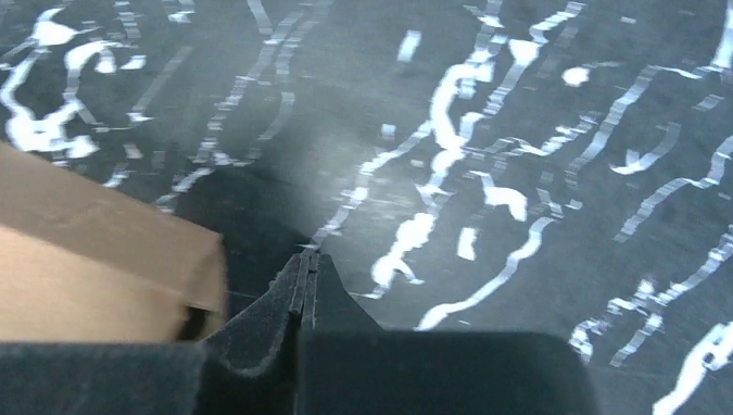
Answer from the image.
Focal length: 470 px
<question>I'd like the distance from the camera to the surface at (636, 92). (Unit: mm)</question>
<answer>171</answer>
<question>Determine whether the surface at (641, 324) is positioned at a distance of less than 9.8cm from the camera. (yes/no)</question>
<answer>No.</answer>
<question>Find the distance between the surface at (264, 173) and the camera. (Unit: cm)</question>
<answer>15.0</answer>
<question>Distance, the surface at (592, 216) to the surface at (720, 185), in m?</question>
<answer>0.052</answer>
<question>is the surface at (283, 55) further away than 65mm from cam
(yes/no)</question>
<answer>Yes.</answer>
